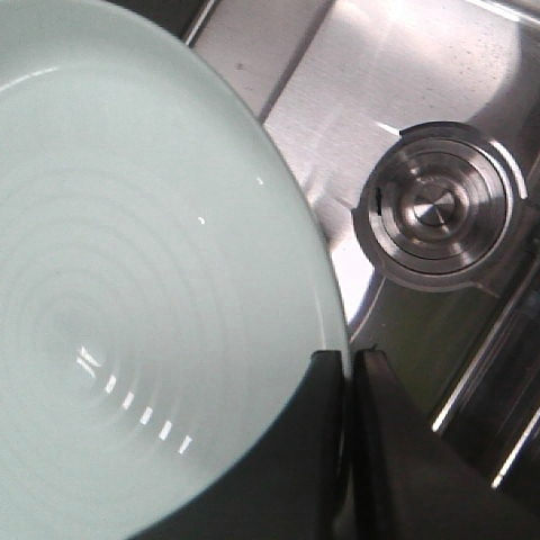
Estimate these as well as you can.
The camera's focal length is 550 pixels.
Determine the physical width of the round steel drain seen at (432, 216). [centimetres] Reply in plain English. A gripper closing on the round steel drain seen at (432, 216) needs an opening of about 11.8 cm.
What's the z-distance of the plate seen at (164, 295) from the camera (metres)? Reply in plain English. The plate seen at (164, 295) sits 0.145 m from the camera.
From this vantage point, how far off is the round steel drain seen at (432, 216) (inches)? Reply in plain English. The camera sees the round steel drain seen at (432, 216) at a depth of 17.6 in.
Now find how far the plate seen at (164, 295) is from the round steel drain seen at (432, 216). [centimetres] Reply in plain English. In the real scene, the round steel drain seen at (432, 216) and the plate seen at (164, 295) are separated by 32.4 cm, point to point.
